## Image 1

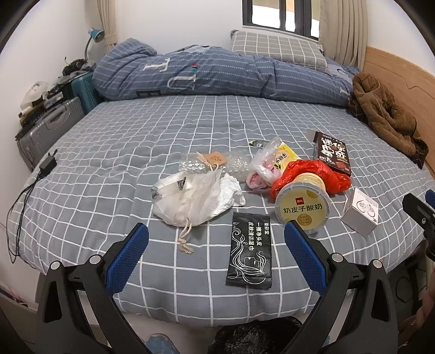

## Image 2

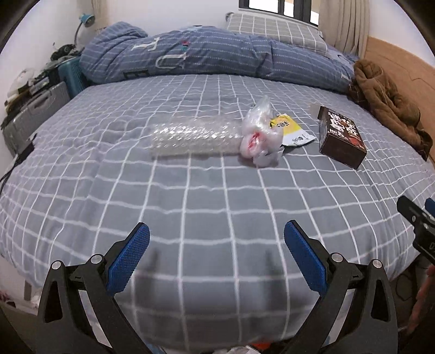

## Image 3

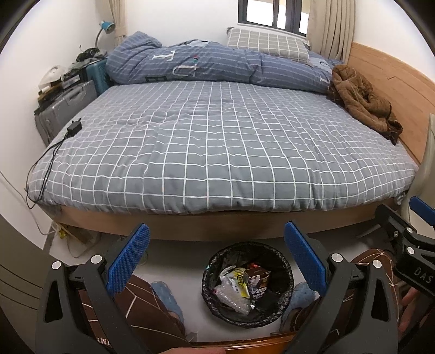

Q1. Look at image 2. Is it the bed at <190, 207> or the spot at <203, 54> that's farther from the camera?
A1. spot at <203, 54>

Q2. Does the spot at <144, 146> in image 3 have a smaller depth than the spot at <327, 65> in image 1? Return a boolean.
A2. True

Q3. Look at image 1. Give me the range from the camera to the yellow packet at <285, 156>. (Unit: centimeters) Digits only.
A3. 35

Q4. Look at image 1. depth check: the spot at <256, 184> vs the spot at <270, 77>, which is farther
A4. spot at <270, 77>

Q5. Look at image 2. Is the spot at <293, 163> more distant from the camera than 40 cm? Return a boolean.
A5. False

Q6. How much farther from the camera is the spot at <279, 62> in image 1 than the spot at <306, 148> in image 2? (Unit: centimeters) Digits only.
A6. 41

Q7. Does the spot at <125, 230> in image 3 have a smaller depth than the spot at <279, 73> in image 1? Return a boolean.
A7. True

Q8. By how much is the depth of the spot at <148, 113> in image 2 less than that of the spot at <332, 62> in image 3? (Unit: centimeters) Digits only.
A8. 59

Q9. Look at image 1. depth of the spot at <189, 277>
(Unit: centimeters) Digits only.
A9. 19

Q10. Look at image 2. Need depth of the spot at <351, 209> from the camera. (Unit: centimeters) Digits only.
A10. 17

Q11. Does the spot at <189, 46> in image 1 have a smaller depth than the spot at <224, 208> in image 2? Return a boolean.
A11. False

